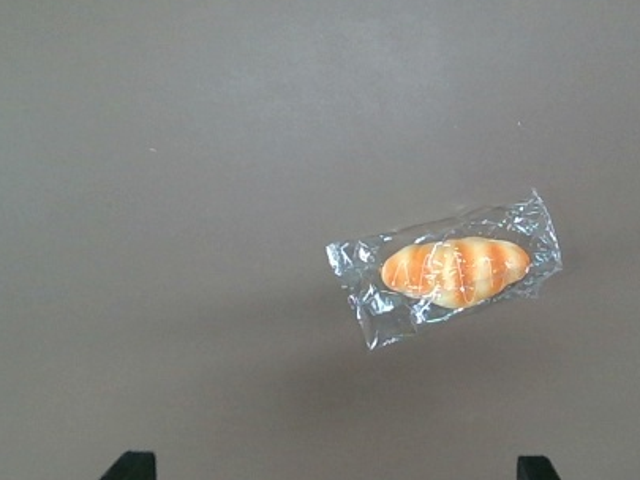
The gripper's remaining advance to be level with the wrapped bread roll at (452, 270) is 381 mm.
Compared with the fingertips, the wrapped bread roll at (452, 270) sits off to the side by 81 mm right.
